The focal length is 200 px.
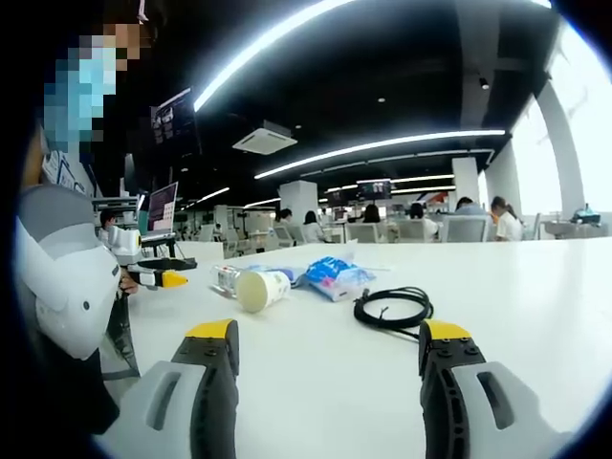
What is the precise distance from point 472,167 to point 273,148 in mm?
5370

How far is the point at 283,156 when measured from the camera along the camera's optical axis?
4.835 metres

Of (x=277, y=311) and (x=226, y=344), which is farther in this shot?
(x=277, y=311)

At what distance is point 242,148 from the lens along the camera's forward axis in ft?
12.959

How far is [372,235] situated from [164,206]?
2.500 metres

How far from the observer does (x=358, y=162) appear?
5189 mm

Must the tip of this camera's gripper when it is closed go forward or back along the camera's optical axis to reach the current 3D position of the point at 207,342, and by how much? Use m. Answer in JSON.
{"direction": "back", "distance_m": 0.052}

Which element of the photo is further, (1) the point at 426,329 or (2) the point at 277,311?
(2) the point at 277,311

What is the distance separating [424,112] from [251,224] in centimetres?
507.9

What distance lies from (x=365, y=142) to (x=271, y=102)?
2428 millimetres

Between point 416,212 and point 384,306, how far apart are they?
9.601ft

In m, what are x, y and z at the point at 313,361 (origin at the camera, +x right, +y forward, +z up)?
(-0.013, 0.183, -0.137)

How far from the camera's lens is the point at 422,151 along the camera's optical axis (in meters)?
4.589

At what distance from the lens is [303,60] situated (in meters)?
1.791

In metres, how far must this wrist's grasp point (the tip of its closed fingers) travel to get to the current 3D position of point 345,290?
0.232

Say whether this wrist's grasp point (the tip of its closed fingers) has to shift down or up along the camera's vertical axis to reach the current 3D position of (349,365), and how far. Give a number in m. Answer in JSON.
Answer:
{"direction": "down", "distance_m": 0.080}

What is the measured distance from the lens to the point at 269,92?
93.39 inches

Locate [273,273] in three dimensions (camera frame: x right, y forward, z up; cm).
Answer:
(-9.1, 34.6, -7.3)

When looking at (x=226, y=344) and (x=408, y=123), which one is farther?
(x=408, y=123)

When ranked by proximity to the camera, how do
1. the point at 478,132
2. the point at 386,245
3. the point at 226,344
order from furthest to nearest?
1. the point at 478,132
2. the point at 386,245
3. the point at 226,344

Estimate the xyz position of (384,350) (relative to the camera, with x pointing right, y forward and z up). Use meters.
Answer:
(0.066, 0.192, -0.132)

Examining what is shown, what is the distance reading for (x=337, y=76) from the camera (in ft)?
6.953

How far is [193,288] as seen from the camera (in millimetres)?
428

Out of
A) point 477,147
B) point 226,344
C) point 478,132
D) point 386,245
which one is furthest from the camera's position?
point 477,147

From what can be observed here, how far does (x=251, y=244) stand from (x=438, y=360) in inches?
216.58

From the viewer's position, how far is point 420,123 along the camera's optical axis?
3278 millimetres

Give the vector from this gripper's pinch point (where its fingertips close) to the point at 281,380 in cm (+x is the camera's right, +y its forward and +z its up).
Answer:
(-5.3, 2.4, -8.4)
